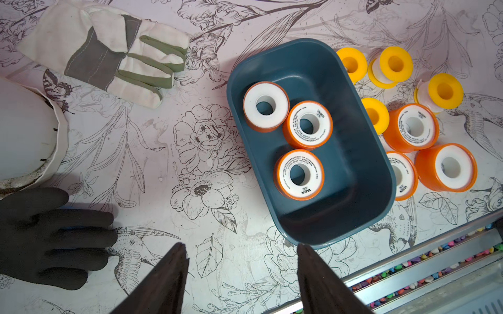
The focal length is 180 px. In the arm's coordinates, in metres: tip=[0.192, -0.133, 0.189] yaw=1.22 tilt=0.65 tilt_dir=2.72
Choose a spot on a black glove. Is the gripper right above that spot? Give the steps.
Black glove: pixel (40, 236)
Going straight down, the gripper lands at: (237, 210)
Gap right in the image ≈ -0.261 m
Gap up in the image ≈ -0.028 m
Image right, in the arm's axes = (cos(yaw), sin(yaw)) = (cos(1.22), sin(1.22)) = (0.344, 0.939)
Image up, in the arm's axes = (-sin(yaw), cos(yaw)) = (-0.939, 0.344)
Move = gap right · image right + gap up · image up = -0.261 · (0.344, 0.939) + (-0.028) · (-0.939, 0.344) = (-0.063, -0.255) m
Target = tip + move = (0.192, -0.133) + (-0.063, -0.255) = (0.129, -0.388) m
Distance to move = √((-0.063)² + (-0.255)²) = 0.263 m
Lined up (within 0.02 m)? 0.263 ≥ 0.02, so no
